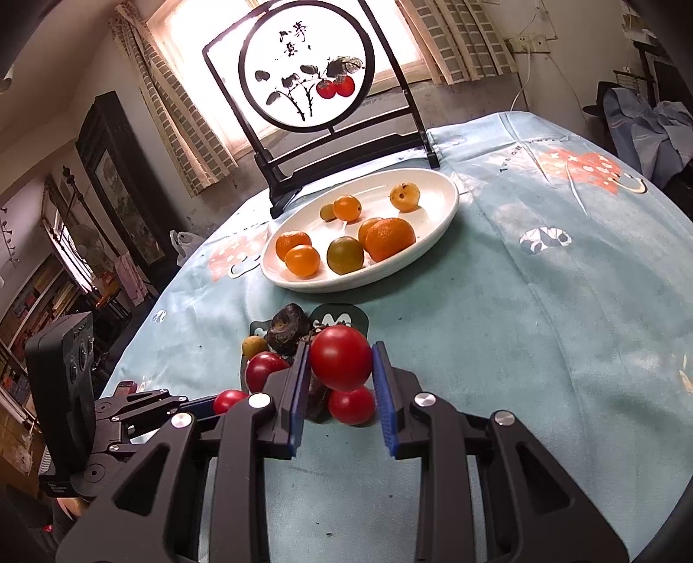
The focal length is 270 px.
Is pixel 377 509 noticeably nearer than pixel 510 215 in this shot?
Yes

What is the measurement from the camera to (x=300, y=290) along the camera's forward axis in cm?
25.9

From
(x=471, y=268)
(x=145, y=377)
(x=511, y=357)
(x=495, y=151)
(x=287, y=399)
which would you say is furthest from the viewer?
(x=495, y=151)

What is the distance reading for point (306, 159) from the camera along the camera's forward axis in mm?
1146

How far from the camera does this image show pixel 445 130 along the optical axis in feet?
1.738

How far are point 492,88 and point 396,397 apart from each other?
120.1 cm

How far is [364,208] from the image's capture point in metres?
0.384

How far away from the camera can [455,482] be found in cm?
4.3

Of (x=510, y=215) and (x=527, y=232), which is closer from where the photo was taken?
(x=527, y=232)

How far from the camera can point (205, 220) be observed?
149.3 centimetres

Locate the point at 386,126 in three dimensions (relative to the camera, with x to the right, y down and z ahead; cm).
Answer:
(18.2, -65.6, 97.5)

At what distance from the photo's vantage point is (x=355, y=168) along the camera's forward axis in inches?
22.57

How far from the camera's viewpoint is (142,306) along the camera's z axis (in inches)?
64.94

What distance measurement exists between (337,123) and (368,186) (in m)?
0.182

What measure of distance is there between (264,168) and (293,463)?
0.561m

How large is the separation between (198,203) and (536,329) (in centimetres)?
172.4

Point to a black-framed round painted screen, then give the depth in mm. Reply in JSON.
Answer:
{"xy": [307, 69], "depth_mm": 393}

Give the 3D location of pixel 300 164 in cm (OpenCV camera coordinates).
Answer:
(-20.1, -55.8, 116.3)
